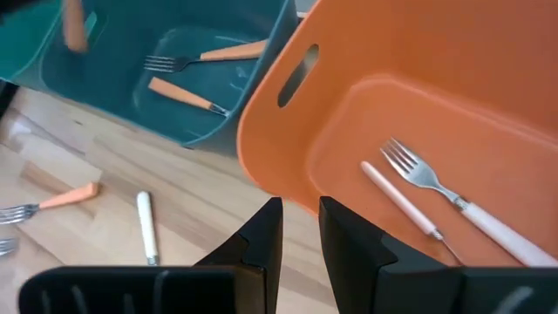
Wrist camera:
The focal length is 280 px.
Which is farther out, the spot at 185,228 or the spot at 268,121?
The spot at 185,228.
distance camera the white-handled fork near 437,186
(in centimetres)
25.6cm.
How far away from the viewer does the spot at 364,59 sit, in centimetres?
28.0cm.
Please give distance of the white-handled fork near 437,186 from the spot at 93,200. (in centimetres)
43.2cm.
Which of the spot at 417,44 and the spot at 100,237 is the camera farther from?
The spot at 100,237.
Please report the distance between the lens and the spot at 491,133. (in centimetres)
25.4cm.
